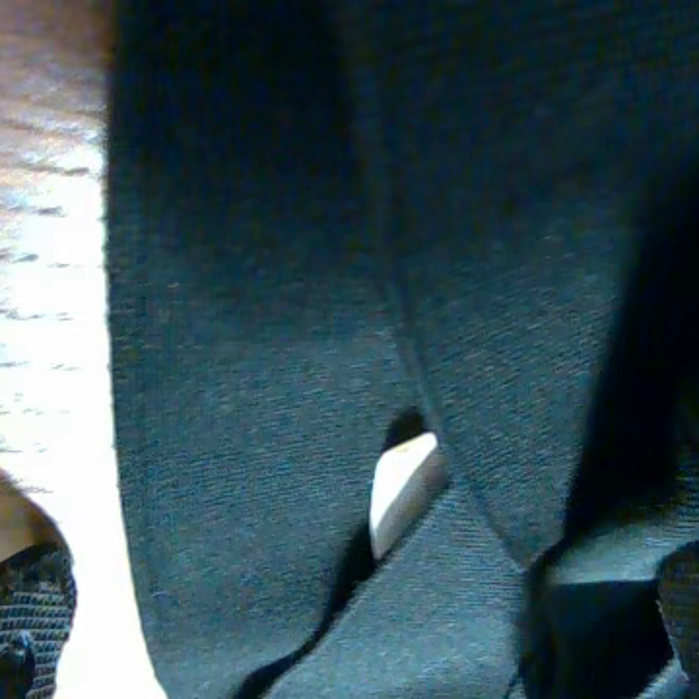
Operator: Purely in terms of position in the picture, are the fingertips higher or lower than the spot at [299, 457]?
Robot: lower
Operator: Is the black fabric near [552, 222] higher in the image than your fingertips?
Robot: yes
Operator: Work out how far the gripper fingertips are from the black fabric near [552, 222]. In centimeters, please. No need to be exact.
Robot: approximately 6 centimeters
